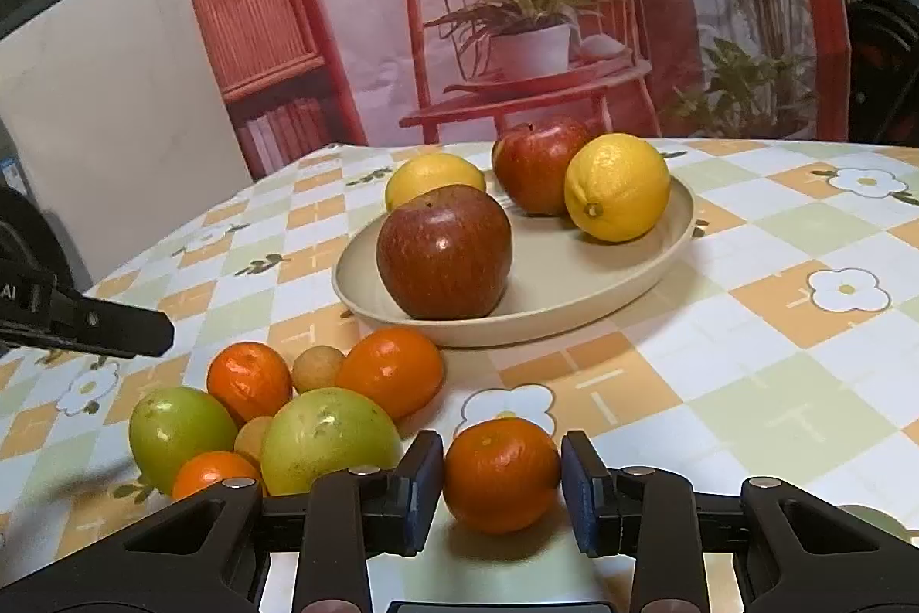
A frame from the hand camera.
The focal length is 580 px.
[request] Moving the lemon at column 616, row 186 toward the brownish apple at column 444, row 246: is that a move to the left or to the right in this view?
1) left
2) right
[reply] 1) left
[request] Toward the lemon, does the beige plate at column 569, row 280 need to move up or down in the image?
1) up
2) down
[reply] 1) up
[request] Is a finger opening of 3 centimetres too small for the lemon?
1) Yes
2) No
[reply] 1) Yes
